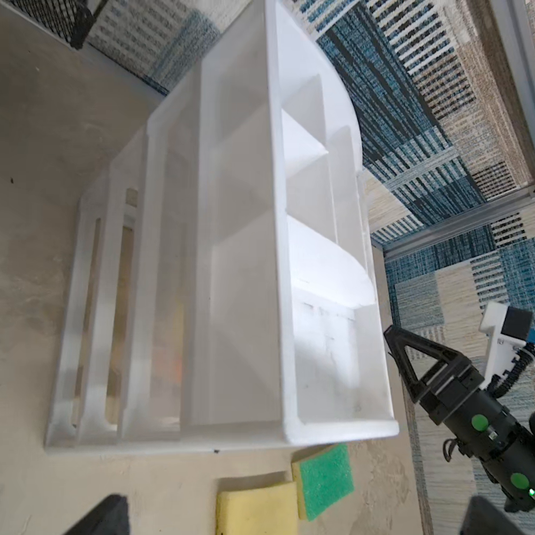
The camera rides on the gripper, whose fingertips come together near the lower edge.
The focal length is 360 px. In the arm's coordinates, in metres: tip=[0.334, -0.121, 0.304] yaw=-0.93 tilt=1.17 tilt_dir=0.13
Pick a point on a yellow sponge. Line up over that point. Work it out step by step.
Yellow sponge: at (258, 522)
Going straight down, the gripper lands at: (8, 507)
Error right in the picture ~ 0.237 m
Error up in the picture ~ -0.017 m
Picture right, in the arm's axes = (cos(yaw), sin(yaw)) = (cos(-0.93), sin(-0.93)) = (0.598, -0.802)
Picture up, in the arm's axes = (-sin(yaw), cos(yaw)) = (0.802, 0.598)
Move = error right * picture right + error up * picture up = 0.237 * (0.598, -0.802) + (-0.017) * (0.802, 0.598) = (0.128, -0.200) m
New position = tip + move = (0.334, -0.121) + (0.128, -0.200) = (0.462, -0.321) m
Length of the move = sqrt(0.128**2 + (-0.200)**2) = 0.237 m
Lined up before the move (within 0.02 m)? 0.237 >= 0.02, so no
